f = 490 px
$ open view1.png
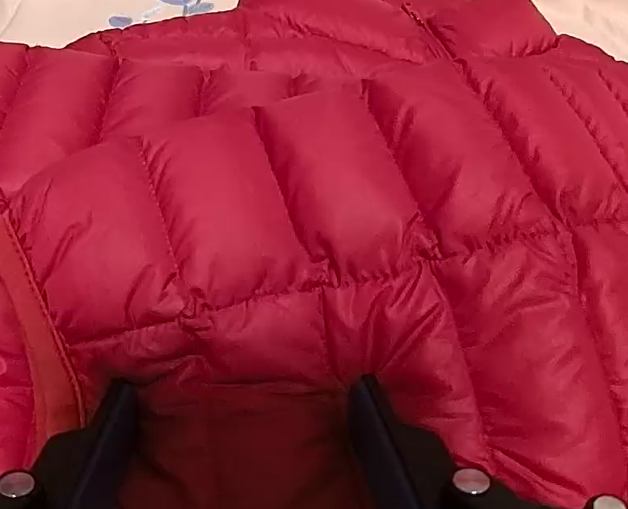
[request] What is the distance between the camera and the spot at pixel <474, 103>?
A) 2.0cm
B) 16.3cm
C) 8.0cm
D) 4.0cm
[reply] B
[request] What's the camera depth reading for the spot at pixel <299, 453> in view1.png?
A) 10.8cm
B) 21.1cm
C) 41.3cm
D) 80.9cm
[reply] A
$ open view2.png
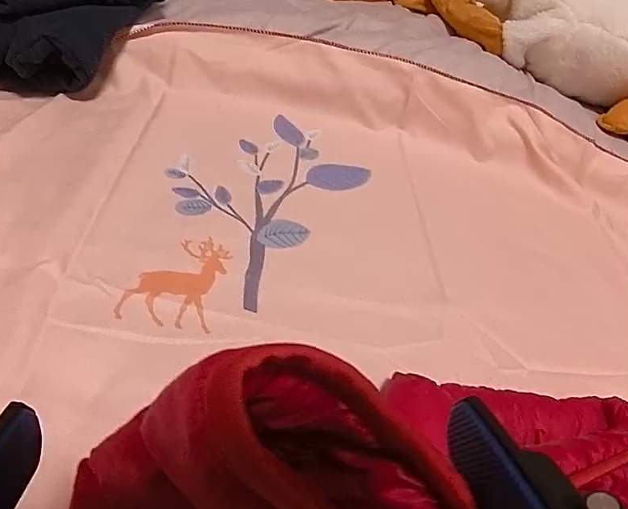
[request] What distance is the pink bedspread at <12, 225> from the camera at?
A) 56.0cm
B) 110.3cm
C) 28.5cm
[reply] C
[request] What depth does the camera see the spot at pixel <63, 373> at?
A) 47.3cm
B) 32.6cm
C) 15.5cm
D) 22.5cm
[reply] D
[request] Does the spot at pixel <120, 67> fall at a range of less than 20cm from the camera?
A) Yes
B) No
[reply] B
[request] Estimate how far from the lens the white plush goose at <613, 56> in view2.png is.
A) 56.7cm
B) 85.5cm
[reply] A
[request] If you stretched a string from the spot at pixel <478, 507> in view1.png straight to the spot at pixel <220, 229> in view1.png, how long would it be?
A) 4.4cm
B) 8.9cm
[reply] B
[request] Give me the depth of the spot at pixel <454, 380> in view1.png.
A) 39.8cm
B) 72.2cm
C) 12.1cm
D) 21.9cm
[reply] C
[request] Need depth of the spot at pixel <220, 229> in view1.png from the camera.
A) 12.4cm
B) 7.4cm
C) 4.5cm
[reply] A
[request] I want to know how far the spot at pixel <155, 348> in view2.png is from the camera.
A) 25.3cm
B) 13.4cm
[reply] A
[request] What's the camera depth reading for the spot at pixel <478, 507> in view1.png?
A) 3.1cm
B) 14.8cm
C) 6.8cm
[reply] C
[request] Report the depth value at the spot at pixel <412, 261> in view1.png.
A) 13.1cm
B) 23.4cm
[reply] A
